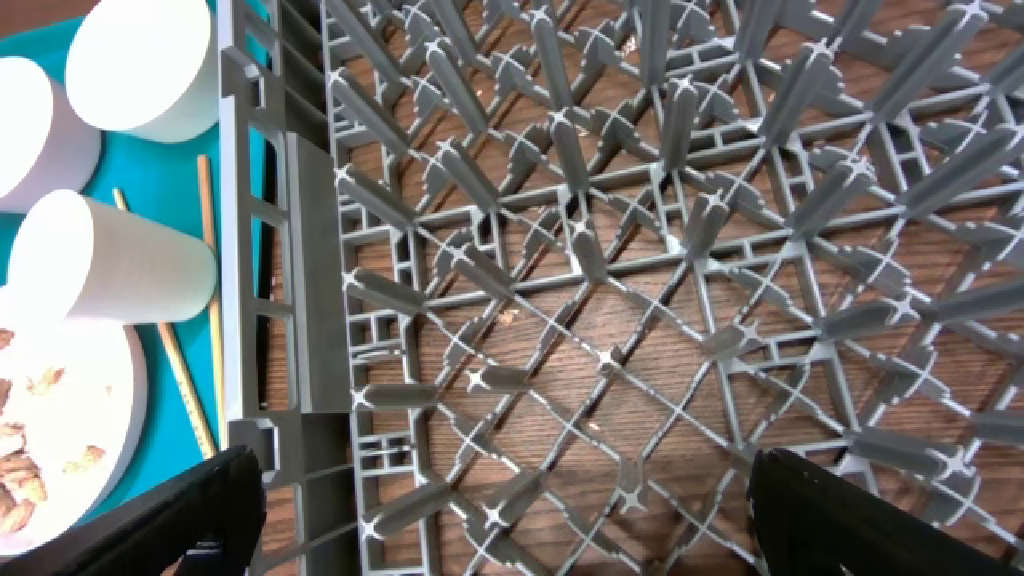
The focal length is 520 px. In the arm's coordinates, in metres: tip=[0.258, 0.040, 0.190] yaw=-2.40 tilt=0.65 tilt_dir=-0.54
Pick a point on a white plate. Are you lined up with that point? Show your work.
White plate: pixel (80, 416)
Where the gripper would land if lowered straight down: (586, 418)
Error right in the picture: about -0.342 m
Error up in the picture: about -0.006 m
Picture right, in the arm's axes = (cos(yaw), sin(yaw)) = (cos(-2.40), sin(-2.40)) = (-0.737, -0.675)
Picture up, in the arm's axes = (-sin(yaw), cos(yaw)) = (0.675, -0.737)
Move = error right * picture right + error up * picture up = -0.342 * (-0.737, -0.675) + (-0.006) * (0.675, -0.737) = (0.248, 0.235) m
Goal = tip + move = (0.258, 0.040) + (0.248, 0.235) = (0.506, 0.275) m
Length of the move = sqrt(0.248^2 + 0.235^2) = 0.342 m
Lined up (within 0.02 m)? 0.342 >= 0.02, so no
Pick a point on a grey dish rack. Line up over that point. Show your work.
Grey dish rack: pixel (887, 152)
Where the gripper would land if lowered straight down: (586, 418)
Error right in the picture: about 0.156 m
Error up in the picture: about 0.133 m
Picture right, in the arm's axes = (cos(yaw), sin(yaw)) = (cos(-2.40), sin(-2.40)) = (-0.737, -0.675)
Picture up, in the arm's axes = (-sin(yaw), cos(yaw)) = (0.675, -0.737)
Move = error right * picture right + error up * picture up = 0.156 * (-0.737, -0.675) + 0.133 * (0.675, -0.737) = (-0.025, -0.203) m
Goal = tip + move = (0.258, 0.040) + (-0.025, -0.203) = (0.233, -0.163) m
Length of the move = sqrt((-0.025)^2 + (-0.203)^2) = 0.205 m
Lined up before the move (within 0.02 m)? 0.205 >= 0.02, so no
